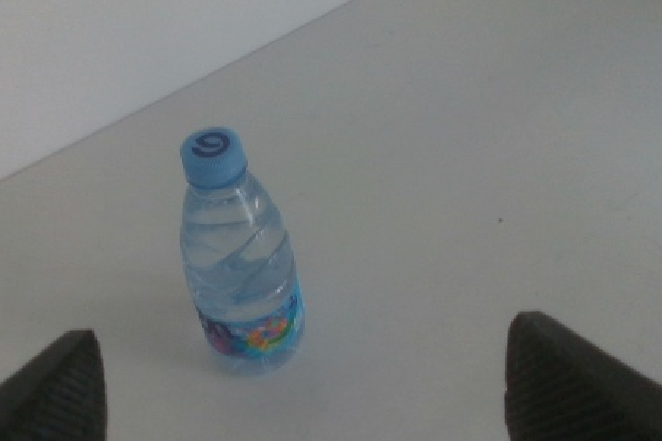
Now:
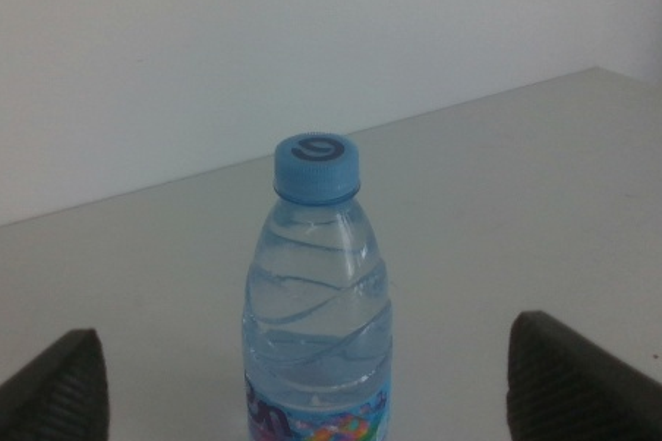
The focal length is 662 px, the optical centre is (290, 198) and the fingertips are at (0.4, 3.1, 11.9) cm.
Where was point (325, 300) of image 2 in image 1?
[238, 247]
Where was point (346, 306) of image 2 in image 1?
[254, 246]
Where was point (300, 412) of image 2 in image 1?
[236, 323]
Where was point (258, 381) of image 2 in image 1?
[203, 308]
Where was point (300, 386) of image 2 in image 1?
[233, 306]
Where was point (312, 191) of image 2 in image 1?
[213, 178]
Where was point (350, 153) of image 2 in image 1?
[235, 143]
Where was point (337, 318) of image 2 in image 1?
[250, 256]
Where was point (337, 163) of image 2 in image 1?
[227, 155]
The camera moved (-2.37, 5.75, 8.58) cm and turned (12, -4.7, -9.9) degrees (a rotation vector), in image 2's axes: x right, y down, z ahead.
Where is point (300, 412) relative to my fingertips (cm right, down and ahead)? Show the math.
Same point in image 1: (236, 323)
Lens distortion: small
Corrected for the turn = (236, 323) rotated by (-12, 4.7, 9.9) degrees = (254, 466)
Disparity in y = 466 - 412 = 54 px
Pixels from centre = 466 - 198 = 268 px
Depth = (focal length · move down - pixels from centre · move ahead) / disparity = (662 · 5.75 - 268 · 8.58) / 54 = (3806.5 - 2299.44) / 54 = 1507.06 / 54 = 27.9 cm
Right of the camera = (x - centre x) · depth / focal length = (300 - 290) · 27.9 / 662 = 0.4 cm
Down from the camera = (y - centre y) · depth / focal length = (412 - 198) · 27.9 / 662 = 9.0 cm
From the fingertips = (right, down, depth) - fingertips = (0.4, 9.0, 27.9) - (0.4, 3.1, 11.9) = (0.0, 5.9, 16.0) cm
Would closing now pinch that exact spot? no
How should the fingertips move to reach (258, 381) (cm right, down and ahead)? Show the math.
Same point in image 1: (203, 308)
Lens distortion: small
Corrected for the turn = (203, 308) rotated by (-12, 4.7, 9.9) degrees = (224, 442)
Disparity in y = 442 - 381 = 61 px
Pixels from centre = 442 - 198 = 244 px
Depth = (focal length · move down - pixels from centre · move ahead) / disparity = (662 · 5.75 - 244 · 8.58) / 61 = (3806.5 - 2093.52) / 61 = 1712.98 / 61 = 28.1 cm
Right of the camera = (x - centre x) · depth / focal length = (258 - 290) · 28.1 / 662 = -1.4 cm
Down from the camera = (y - centre y) · depth / focal length = (381 - 198) · 28.1 / 662 = 7.8 cm
From the fingertips = (right, down, depth) - fingertips = (-1.4, 7.8, 28.1) - (0.4, 3.1, 11.9) = (-1.8, 4.7, 16.2) cm
Would closing now pinch that exact spot? no
